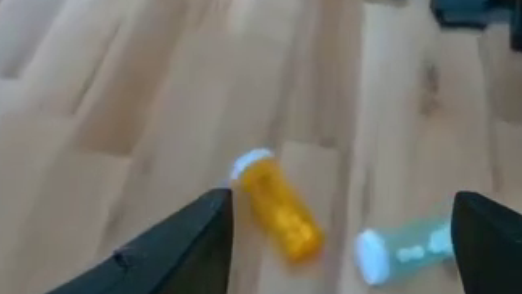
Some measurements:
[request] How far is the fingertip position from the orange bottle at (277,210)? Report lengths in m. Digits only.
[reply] 0.185
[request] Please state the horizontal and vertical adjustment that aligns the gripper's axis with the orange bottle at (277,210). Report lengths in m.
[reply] left: 0.027 and down: 0.088
